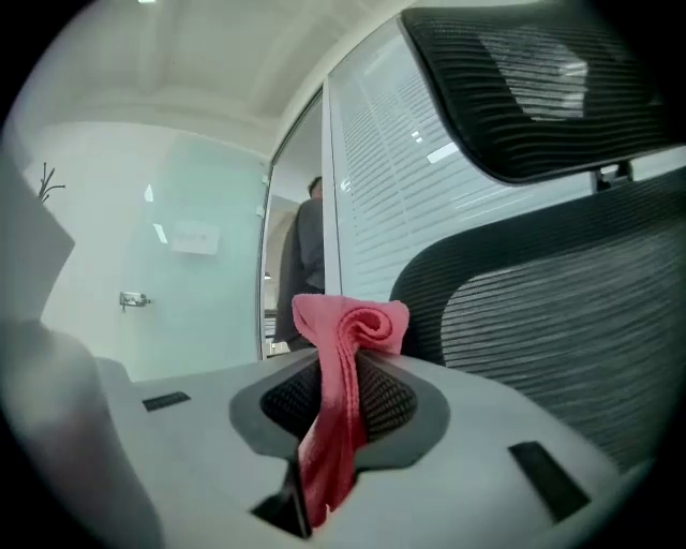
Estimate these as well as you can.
### So how far away from us is the point at (361, 190) in this picture (centimetres)?
About 33.1 cm.

### Is the point at (272, 186) nearer to the point the photo was taken from than the point at (251, 405)? Reply YES or NO.
NO.

### the depth at the point at (376, 287) (centimetres)?
27.3 cm.

### How far away does the point at (438, 295) sit from the point where this was shot (centimetres)?
12.1 cm from the camera.

### What's the camera depth reading for the point at (343, 123) (centimetres)?
43.2 cm or so.

### Camera-to-point at (376, 195) range (centimetres)?
The camera is 29.6 cm from the point at (376, 195).

